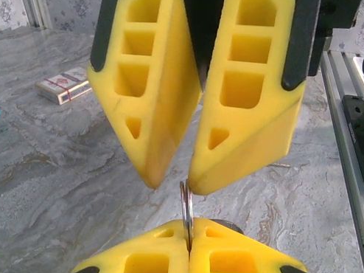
| the spot at column 50, row 45 depth from viewpoint | 61 centimetres |
| the spot at column 346, row 195 observed depth | 31 centimetres |
| distance camera to the spot at column 191, row 225 | 8 centimetres |
| the spot at column 141, row 105 depth (from camera) | 8 centimetres |
| the spot at column 327, row 114 z-depth | 43 centimetres |
